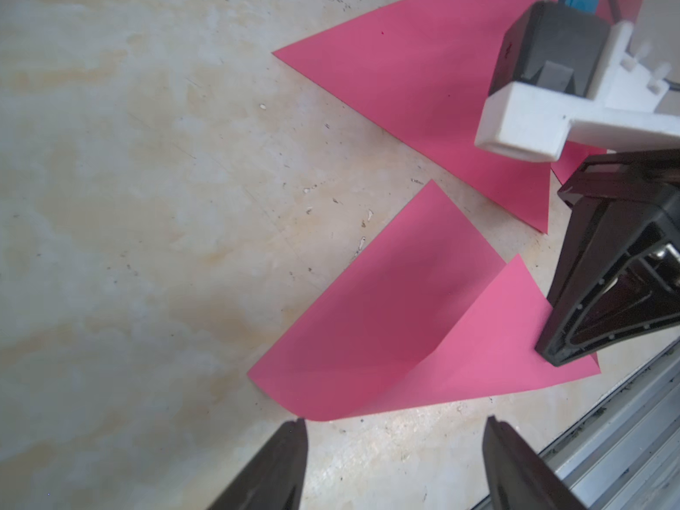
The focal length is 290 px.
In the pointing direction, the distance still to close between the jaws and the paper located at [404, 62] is 22.8 cm.
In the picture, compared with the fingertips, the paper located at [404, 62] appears higher.
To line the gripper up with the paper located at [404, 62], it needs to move 1.8 cm right.
